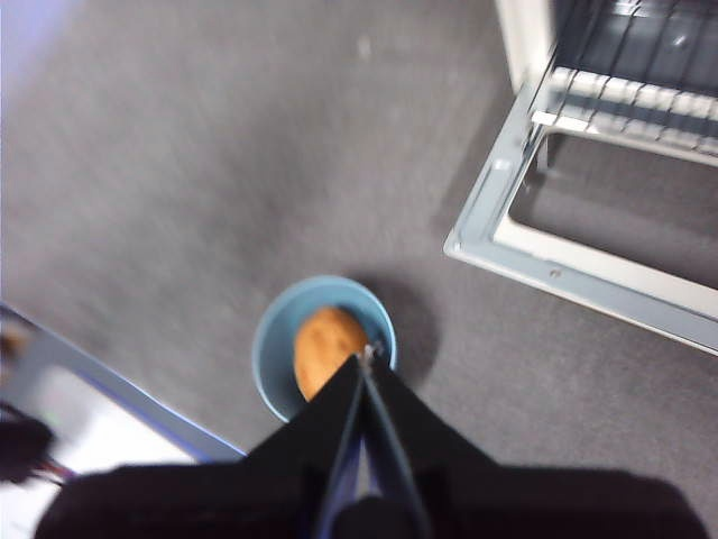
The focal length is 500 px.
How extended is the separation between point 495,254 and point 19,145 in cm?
65.3

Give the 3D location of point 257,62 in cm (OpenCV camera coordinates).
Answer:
(-12.5, -23.3, 57.6)

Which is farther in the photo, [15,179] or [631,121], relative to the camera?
[15,179]

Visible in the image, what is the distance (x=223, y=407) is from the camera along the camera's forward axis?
467mm

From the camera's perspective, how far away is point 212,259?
0.519 m

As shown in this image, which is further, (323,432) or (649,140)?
(649,140)

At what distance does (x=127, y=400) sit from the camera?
504mm

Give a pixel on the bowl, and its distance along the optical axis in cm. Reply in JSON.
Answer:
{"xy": [282, 338], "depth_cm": 42.6}

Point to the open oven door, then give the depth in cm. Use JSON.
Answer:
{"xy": [583, 258], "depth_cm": 35.6}

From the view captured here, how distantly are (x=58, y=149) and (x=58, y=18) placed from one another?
0.757 feet

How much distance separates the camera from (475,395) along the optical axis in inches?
15.75

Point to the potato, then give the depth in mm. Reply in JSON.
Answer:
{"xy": [327, 347], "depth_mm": 385}

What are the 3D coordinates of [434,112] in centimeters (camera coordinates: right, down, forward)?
(6.3, -14.8, 48.2)

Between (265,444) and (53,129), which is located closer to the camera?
(265,444)

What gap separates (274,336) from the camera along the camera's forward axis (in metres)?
0.419

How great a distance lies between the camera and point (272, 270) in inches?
19.38

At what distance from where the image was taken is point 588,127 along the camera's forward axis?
1.214 feet

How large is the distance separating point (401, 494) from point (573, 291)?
30.3cm

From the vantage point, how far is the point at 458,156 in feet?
1.516

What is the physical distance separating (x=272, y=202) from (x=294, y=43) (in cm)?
19.2
